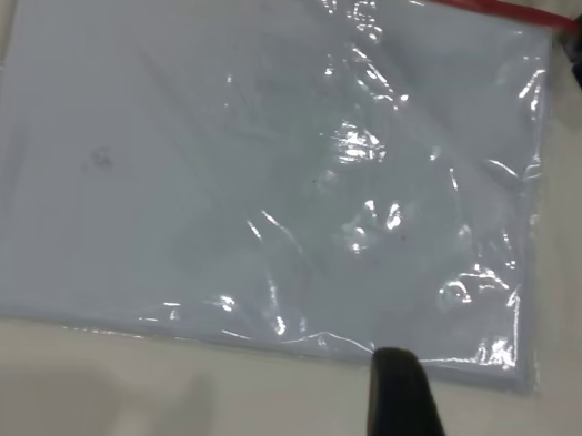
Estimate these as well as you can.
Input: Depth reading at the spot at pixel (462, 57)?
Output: 40.3 centimetres
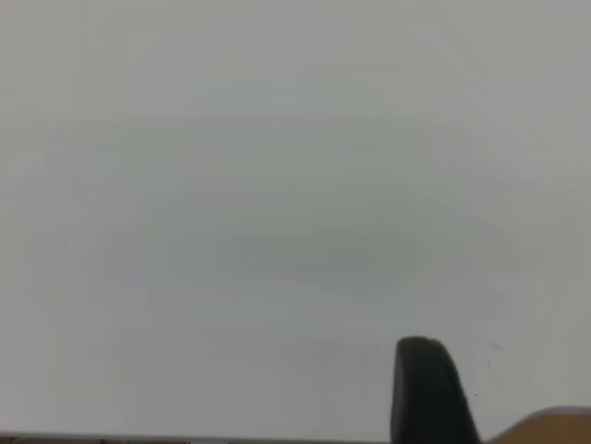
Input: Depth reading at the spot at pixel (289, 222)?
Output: 51.1 centimetres
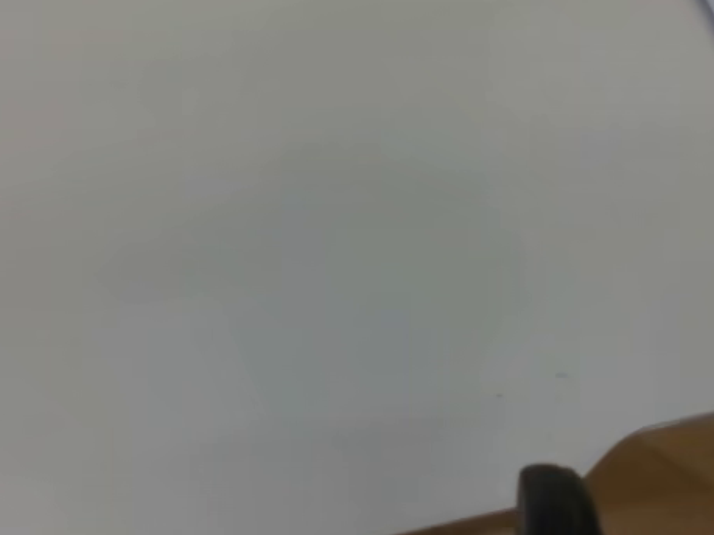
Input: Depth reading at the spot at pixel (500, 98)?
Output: 54.1 centimetres
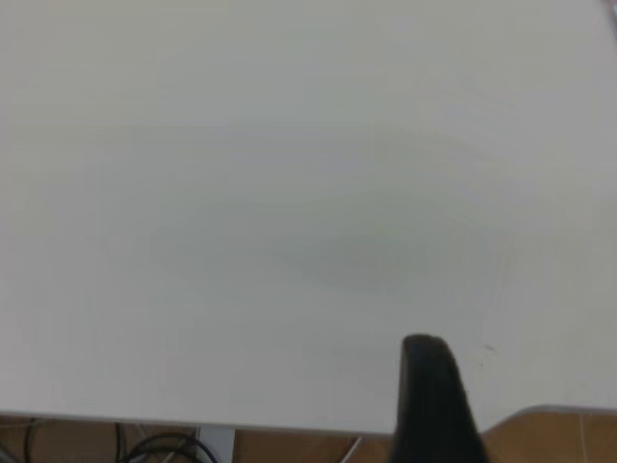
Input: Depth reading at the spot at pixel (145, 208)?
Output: 52.1 centimetres
